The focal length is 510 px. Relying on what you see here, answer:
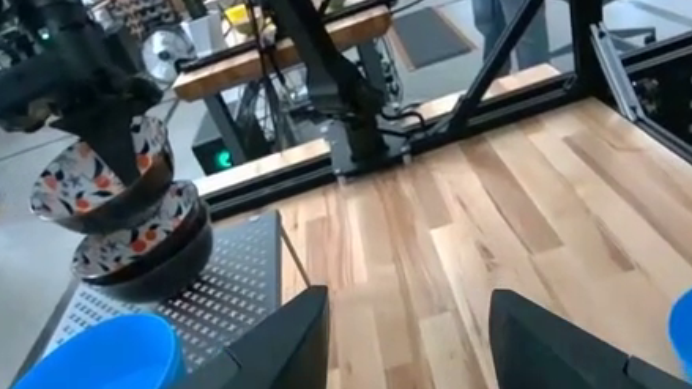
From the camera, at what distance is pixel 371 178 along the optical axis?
0.82 m

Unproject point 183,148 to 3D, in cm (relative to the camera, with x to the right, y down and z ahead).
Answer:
(-113.2, -31.4, 366.7)

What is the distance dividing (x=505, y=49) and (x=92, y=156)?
22.72 inches

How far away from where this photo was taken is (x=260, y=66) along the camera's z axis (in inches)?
77.85

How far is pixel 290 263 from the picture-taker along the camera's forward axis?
0.69m

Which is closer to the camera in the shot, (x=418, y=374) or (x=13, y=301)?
(x=418, y=374)

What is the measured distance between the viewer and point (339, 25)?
1.74 meters

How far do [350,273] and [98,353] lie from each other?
327 millimetres

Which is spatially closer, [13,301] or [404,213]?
[404,213]

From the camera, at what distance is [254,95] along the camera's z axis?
92.19 inches

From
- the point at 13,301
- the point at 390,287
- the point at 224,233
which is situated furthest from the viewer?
the point at 13,301

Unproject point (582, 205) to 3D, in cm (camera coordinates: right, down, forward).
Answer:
(28.3, 1.3, 59.5)

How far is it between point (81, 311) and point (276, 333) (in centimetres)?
48.7

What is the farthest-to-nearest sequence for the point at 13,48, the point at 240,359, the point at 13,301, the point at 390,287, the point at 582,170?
1. the point at 13,301
2. the point at 582,170
3. the point at 390,287
4. the point at 13,48
5. the point at 240,359

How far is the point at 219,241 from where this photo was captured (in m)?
0.52

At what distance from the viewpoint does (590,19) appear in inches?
29.63

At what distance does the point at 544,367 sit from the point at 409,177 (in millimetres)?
716

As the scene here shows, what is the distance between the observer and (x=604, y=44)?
2.450 feet

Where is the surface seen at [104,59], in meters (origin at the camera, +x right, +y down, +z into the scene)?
(-0.203, -0.114, 0.448)

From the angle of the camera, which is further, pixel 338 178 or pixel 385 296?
pixel 338 178

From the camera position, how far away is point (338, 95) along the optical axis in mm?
754

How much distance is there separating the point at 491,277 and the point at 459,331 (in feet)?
0.27

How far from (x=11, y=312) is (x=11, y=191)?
2.02 m
